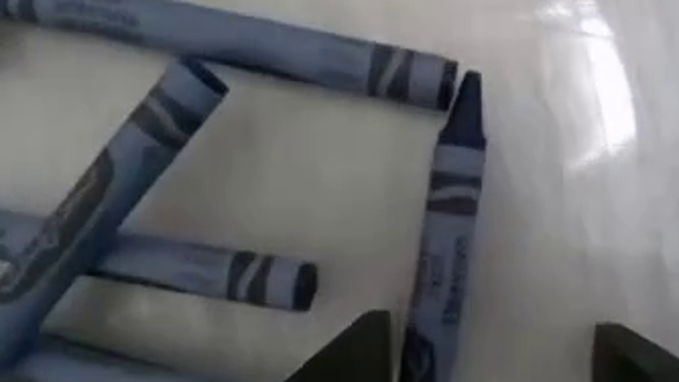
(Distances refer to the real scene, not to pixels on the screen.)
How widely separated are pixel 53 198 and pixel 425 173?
63 mm

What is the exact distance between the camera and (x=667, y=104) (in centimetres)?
9.9

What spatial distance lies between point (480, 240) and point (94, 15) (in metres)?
0.07

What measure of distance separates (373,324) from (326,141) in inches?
1.22

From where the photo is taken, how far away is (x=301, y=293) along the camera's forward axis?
10.4cm

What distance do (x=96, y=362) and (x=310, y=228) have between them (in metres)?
0.04

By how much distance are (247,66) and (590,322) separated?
2.72 inches

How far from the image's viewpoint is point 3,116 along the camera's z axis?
0.397 feet

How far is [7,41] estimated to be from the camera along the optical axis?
0.12m

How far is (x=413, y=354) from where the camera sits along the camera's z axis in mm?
99

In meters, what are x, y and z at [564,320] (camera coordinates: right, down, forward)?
(0.036, 0.021, 0.102)

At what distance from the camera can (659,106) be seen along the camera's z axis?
0.10m

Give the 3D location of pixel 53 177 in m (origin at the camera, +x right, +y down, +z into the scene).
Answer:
(-0.047, -0.002, 0.119)

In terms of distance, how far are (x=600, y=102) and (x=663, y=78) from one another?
1.1 cm

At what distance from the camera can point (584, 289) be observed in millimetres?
101

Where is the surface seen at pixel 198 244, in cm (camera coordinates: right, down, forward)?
(-2.2, 0.9, 11.0)

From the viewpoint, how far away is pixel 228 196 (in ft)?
0.37

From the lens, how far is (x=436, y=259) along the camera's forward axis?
0.10 m
